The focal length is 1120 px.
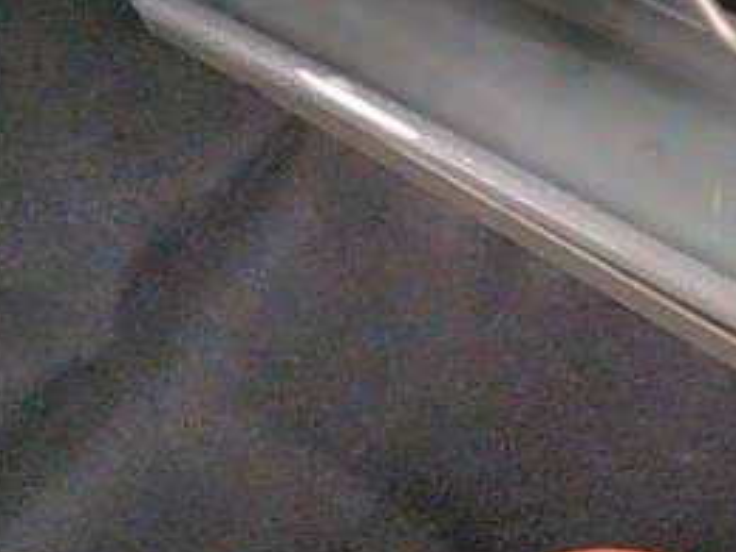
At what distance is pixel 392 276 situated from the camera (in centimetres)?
22.7

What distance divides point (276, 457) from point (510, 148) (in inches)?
3.04

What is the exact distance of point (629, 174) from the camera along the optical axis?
22.2 centimetres

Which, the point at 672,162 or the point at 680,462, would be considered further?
the point at 672,162

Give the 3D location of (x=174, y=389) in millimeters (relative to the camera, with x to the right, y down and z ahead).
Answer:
(-36, 21, 218)

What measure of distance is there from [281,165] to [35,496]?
8.2 centimetres

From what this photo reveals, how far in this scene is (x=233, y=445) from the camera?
0.212 m

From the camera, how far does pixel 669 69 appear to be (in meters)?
0.235

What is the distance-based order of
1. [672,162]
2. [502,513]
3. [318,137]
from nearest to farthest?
[502,513] < [672,162] < [318,137]

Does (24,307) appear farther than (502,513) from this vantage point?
Yes

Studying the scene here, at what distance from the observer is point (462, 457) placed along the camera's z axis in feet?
0.678

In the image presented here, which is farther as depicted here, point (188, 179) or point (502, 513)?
point (188, 179)

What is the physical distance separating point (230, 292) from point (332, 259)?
2.1cm

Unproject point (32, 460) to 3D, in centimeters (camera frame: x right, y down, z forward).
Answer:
(-6.0, 3.3, 21.4)

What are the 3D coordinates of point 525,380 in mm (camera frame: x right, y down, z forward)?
(30, 20, 213)

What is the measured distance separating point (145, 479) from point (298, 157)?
0.075m

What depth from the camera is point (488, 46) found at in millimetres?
242

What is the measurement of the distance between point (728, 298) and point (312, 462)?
82 mm

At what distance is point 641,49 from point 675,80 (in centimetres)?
1.1

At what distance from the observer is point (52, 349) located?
22.5 centimetres

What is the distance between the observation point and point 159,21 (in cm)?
24.6

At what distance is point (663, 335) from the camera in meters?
0.214

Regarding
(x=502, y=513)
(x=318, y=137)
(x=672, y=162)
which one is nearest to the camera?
(x=502, y=513)
